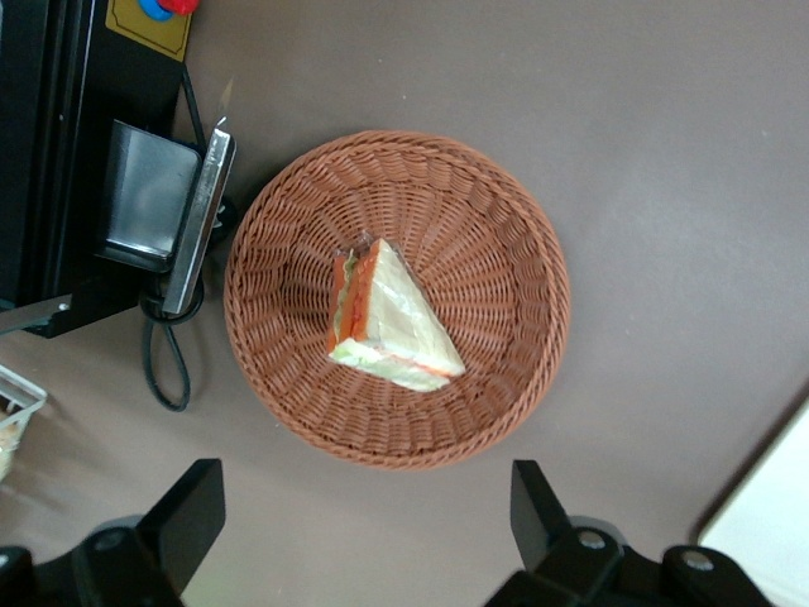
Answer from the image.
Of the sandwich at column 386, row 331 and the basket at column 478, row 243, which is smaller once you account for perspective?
The sandwich
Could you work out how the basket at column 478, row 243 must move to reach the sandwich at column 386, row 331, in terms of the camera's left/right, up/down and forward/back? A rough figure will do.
Left 77 mm / down 74 mm / back 78 mm
